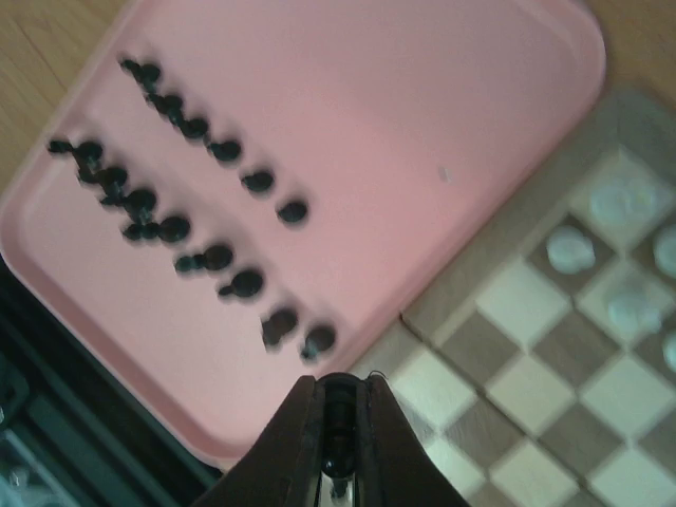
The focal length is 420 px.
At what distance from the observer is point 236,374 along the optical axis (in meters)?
0.243

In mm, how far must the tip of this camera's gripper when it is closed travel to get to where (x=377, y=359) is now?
112

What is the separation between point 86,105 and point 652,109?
0.293 m

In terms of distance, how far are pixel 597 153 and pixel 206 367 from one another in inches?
9.14

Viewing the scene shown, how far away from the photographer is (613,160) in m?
0.178

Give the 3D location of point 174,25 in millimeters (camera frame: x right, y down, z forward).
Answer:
(-94, -130, 234)

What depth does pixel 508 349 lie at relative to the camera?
192 millimetres

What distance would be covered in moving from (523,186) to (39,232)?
0.934ft

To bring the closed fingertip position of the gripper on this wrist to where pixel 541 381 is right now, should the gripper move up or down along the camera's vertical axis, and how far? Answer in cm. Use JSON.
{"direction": "down", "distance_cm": 2.6}

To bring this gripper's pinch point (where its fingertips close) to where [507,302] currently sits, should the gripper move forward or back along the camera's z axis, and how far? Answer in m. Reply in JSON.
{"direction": "forward", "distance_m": 0.096}

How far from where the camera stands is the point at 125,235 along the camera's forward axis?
0.204m

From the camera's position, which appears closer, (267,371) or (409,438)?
(409,438)

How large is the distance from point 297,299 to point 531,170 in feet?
0.446

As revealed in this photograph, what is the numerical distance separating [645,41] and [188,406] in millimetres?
311

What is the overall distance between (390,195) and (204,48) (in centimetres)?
13.5

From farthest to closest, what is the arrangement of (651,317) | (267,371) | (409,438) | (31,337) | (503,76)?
1. (31,337)
2. (267,371)
3. (503,76)
4. (651,317)
5. (409,438)

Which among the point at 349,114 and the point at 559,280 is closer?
the point at 559,280

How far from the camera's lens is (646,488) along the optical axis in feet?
0.610

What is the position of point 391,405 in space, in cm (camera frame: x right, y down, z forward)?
(1.0, 2.8, 7.6)

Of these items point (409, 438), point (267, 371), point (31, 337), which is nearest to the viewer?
point (409, 438)

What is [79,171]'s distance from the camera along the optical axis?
0.226 metres

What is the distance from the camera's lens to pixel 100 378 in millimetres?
267

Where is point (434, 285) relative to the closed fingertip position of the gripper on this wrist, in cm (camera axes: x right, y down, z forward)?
(4.5, -1.8, 10.2)

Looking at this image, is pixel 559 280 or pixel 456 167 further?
pixel 456 167

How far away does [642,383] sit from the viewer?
183mm

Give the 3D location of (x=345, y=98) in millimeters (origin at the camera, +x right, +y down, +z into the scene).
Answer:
(4, -82, 220)

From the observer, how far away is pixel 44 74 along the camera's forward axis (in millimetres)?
254
